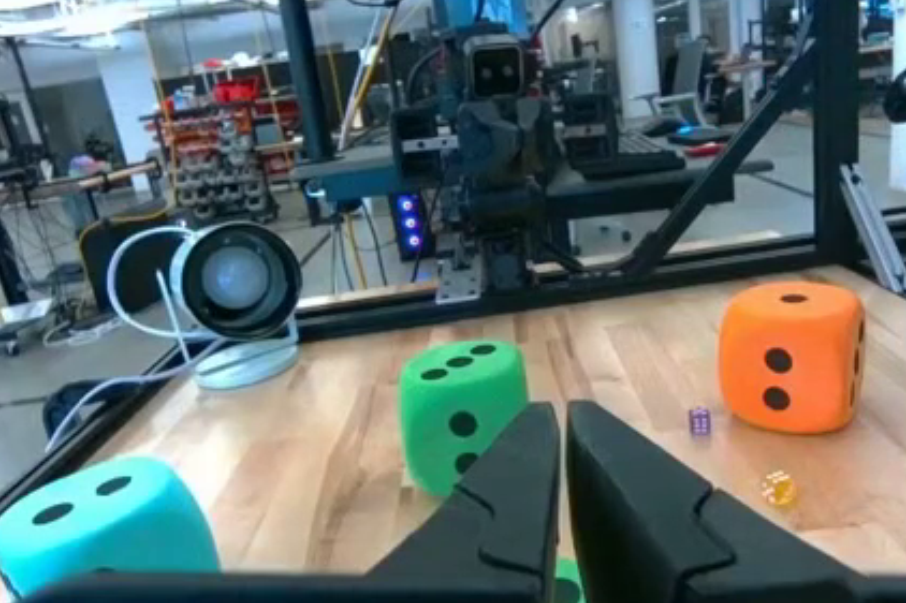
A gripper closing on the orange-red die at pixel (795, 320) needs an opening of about 8.6 centimetres.
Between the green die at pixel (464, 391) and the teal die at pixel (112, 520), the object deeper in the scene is the green die.
